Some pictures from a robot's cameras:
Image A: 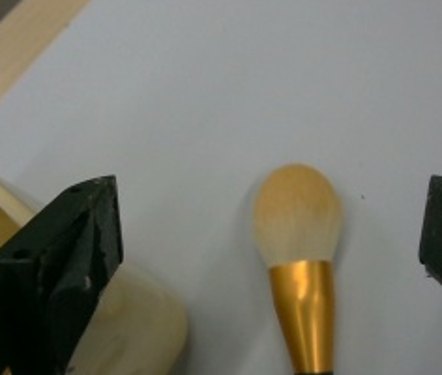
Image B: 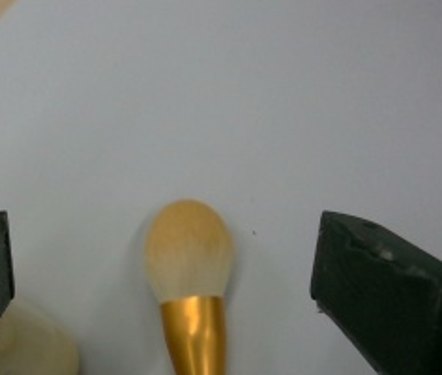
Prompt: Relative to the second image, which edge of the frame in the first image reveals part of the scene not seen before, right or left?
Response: left

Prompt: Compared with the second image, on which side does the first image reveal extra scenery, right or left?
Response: left

